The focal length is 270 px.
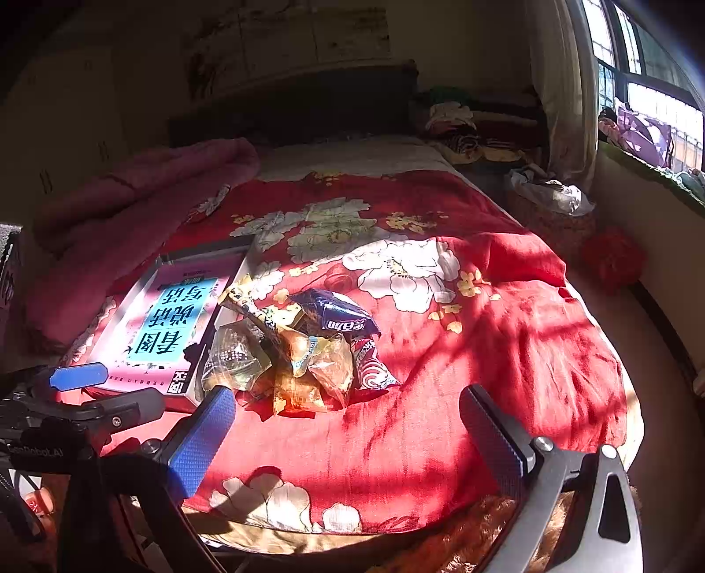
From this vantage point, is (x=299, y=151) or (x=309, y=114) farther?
(x=309, y=114)

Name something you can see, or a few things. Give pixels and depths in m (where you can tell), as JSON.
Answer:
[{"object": "pink blanket", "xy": [132, 194], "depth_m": 0.625}, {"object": "tray", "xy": [194, 353]}, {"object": "dark blue packet", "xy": [339, 315], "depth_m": 0.224}, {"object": "window sill", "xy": [647, 169]}]

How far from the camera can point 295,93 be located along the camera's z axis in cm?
163.5

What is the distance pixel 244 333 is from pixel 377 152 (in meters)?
1.136

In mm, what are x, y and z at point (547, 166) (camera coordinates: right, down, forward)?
(1221, -871, 1150)

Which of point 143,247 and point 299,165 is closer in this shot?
point 143,247

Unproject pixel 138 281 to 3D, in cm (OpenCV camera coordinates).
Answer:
(-37.5, -4.7, 37.3)

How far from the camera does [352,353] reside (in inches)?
9.59

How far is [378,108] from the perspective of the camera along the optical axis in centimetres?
167.0

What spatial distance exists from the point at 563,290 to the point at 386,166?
749 mm

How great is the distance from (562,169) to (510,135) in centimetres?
39.3

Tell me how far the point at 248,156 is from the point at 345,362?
1081mm

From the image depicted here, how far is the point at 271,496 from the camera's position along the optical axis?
16.8cm

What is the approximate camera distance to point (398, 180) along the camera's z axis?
65.8cm

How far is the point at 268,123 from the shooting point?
69.63 inches

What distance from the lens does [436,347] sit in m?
0.247

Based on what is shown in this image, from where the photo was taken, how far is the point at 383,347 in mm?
265

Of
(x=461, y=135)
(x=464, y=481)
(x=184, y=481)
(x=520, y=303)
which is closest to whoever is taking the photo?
(x=184, y=481)
